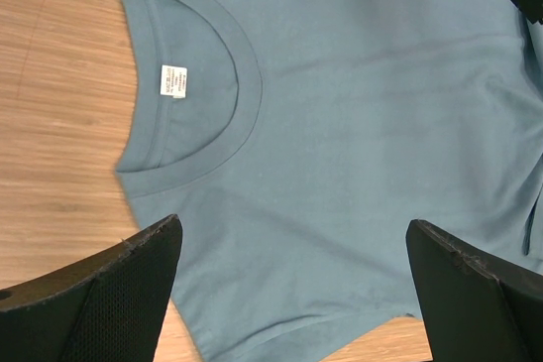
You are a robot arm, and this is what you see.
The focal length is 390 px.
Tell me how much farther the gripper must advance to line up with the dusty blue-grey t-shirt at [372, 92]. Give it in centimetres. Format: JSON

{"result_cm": 25.8}

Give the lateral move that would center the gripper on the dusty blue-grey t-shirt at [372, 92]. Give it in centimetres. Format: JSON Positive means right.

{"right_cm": 7.7}

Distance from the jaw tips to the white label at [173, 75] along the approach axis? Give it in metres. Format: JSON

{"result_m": 0.199}

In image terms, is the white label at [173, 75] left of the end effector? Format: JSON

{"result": true}

